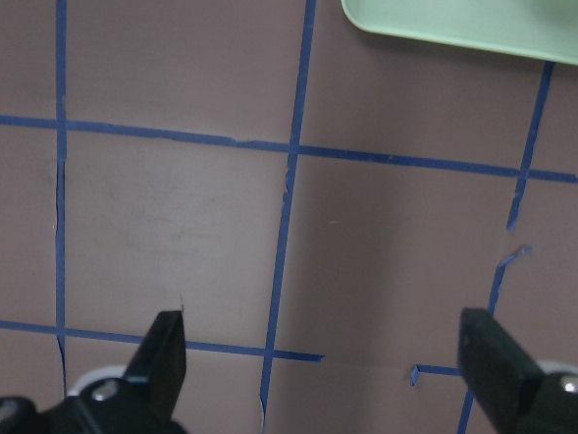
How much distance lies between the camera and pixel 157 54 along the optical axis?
44.4 centimetres

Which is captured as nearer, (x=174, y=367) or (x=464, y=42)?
(x=174, y=367)

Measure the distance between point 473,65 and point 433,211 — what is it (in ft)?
0.49

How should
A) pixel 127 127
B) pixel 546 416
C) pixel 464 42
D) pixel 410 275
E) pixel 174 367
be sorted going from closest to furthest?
pixel 546 416
pixel 174 367
pixel 464 42
pixel 127 127
pixel 410 275

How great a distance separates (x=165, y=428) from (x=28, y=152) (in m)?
0.47

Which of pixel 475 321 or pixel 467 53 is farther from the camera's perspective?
pixel 467 53

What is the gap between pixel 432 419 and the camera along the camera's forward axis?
545 mm

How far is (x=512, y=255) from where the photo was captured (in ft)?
1.61

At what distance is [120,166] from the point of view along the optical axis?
472 mm

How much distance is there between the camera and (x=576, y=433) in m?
0.08

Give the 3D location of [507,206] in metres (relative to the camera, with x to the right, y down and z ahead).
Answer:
(0.228, -0.011, 0.479)

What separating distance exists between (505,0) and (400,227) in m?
0.24

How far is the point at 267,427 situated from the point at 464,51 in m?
0.47

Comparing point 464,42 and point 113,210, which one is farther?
point 113,210

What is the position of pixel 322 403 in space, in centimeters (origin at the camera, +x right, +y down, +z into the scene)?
(3.9, 21.8, 54.1)

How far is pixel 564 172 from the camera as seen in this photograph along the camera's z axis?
1.537ft

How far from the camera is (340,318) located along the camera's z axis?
20.20 inches

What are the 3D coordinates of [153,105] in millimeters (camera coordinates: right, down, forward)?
(-135, -111, 457)

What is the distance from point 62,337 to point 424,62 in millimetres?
490

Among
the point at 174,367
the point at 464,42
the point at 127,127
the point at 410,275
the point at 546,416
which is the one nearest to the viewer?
the point at 546,416

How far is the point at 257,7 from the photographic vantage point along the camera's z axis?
1.418ft

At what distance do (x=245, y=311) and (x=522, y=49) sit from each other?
386 millimetres

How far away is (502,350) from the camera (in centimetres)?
11.7
